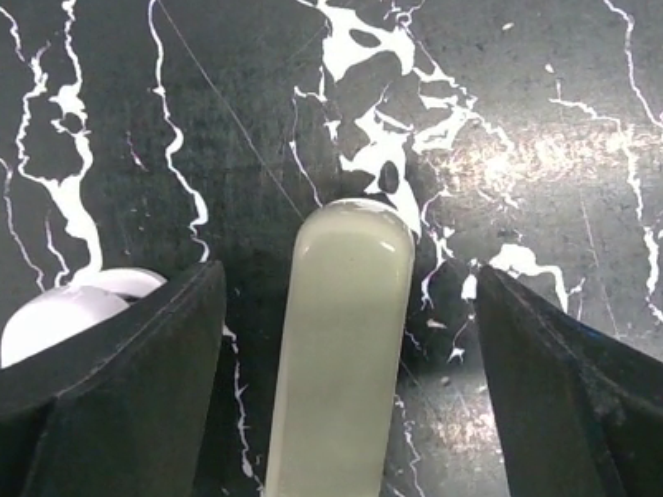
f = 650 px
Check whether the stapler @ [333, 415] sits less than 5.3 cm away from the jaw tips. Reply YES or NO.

YES.

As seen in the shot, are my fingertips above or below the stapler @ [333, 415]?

Above.

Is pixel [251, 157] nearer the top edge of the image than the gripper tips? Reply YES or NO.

YES.

